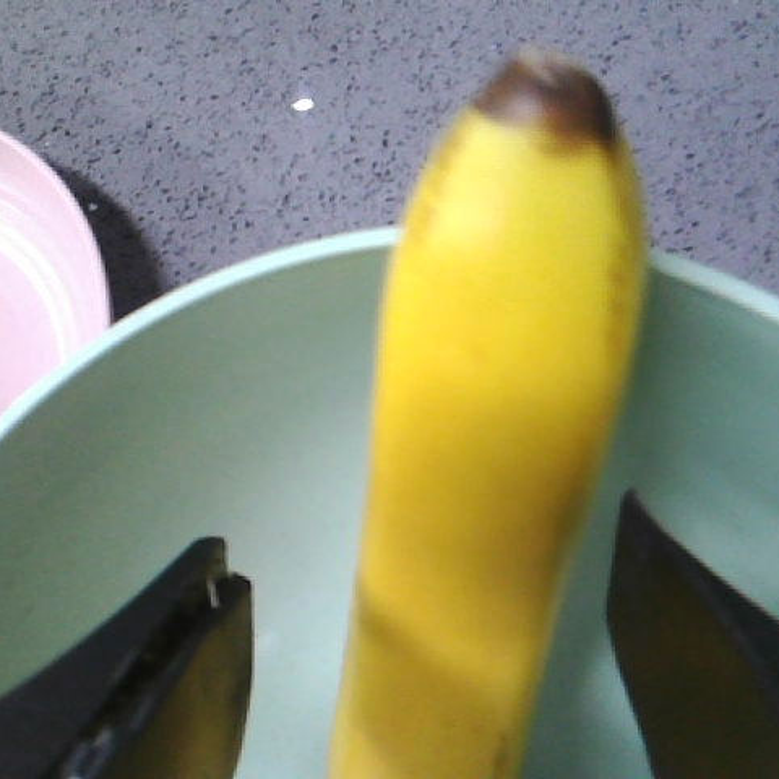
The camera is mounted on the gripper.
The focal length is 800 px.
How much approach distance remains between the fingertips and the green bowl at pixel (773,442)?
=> ~3.4 cm
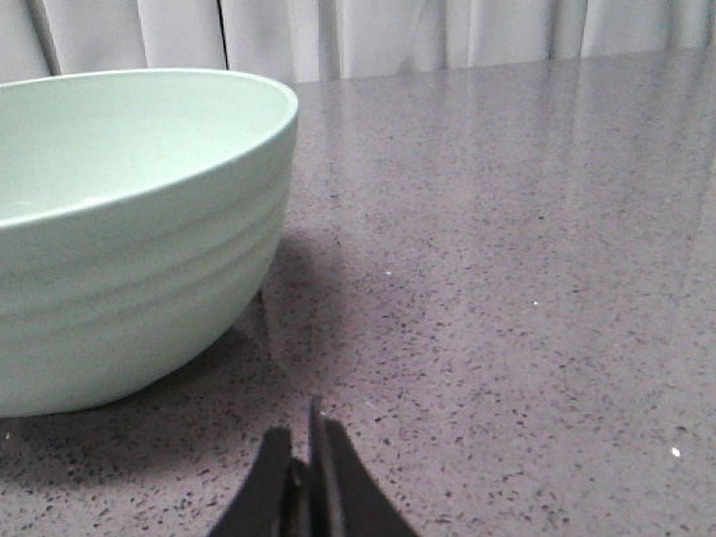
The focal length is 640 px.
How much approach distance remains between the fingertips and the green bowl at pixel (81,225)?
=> ~5.4 cm
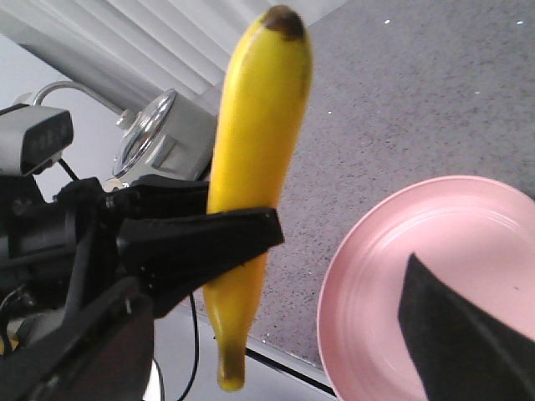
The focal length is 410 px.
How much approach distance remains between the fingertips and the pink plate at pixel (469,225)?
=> ~19.7 cm
